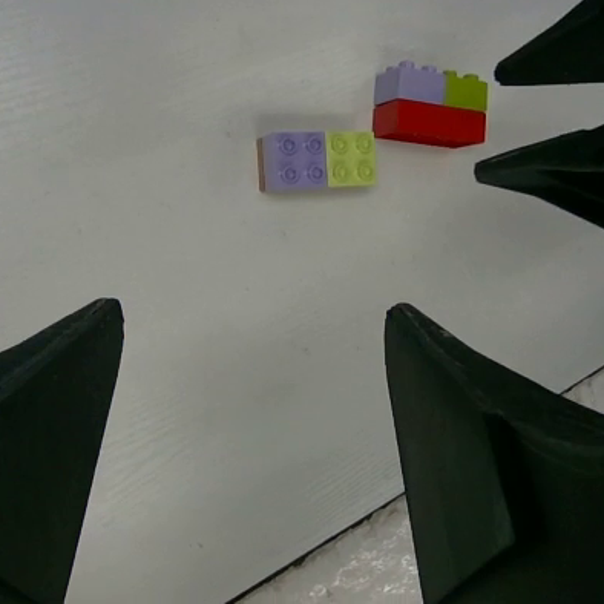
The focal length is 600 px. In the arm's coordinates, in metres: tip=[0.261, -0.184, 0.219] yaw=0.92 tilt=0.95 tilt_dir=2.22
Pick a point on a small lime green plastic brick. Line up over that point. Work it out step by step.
Small lime green plastic brick: pixel (350, 151)
Spot straight below the gripper: (138, 280)
Offset right in the image: about 0.115 m
Offset up in the image: about 0.075 m
Image right, in the arm's axes = (cos(yaw), sin(yaw)) = (cos(0.92), sin(0.92)) = (0.606, 0.796)
Image up, in the arm's axes = (-sin(yaw), cos(yaw)) = (-0.796, 0.606)
Move = offset right * image right + offset up * image up = 0.115 * (0.606, 0.796) + 0.075 * (-0.796, 0.606) = (0.010, 0.137) m
Target = tip + move = (0.261, -0.184) + (0.010, 0.137) = (0.271, -0.047) m
Distance to move = sqrt(0.010^2 + 0.137^2) = 0.137 m
Lined up already (within 0.02 m)? 0.137 >= 0.02, so no
